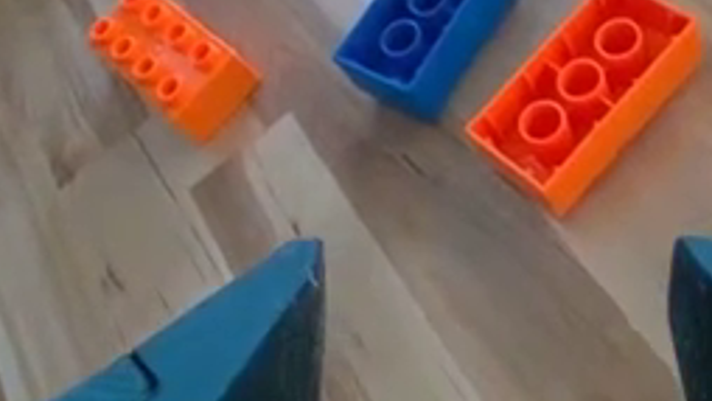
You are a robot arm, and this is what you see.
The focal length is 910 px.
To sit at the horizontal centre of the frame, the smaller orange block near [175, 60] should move right.
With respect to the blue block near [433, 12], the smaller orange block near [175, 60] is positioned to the left in the frame.
